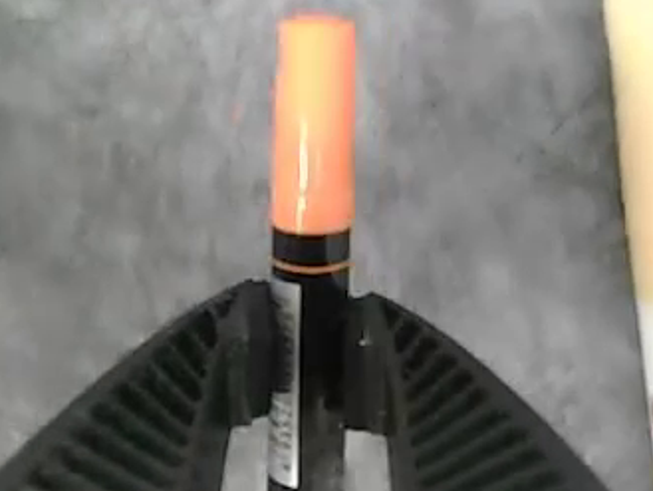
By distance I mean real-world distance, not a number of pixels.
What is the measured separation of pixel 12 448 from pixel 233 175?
0.210 ft

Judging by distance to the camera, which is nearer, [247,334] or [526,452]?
[526,452]

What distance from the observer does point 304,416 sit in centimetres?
12.7

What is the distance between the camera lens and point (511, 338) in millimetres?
163

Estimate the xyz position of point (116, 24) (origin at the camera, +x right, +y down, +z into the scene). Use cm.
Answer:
(-3.5, -3.6, 14.7)

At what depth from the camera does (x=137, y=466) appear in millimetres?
95

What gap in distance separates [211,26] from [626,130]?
0.07 meters

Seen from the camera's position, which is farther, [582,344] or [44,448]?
[582,344]

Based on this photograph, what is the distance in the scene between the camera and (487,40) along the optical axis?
0.484ft

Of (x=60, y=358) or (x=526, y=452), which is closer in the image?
(x=526, y=452)

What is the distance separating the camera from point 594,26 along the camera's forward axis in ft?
0.48

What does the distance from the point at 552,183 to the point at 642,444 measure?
5.3 cm

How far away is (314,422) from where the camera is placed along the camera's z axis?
12.8cm

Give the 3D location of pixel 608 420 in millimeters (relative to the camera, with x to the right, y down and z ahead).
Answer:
(52, 32, 167)

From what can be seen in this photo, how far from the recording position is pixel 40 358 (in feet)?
0.54

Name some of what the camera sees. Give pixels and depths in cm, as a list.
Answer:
- orange cap (314,122): 11.4 cm

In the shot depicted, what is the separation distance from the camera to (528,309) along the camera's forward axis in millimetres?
161

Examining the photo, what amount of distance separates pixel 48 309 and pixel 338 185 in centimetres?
6.8
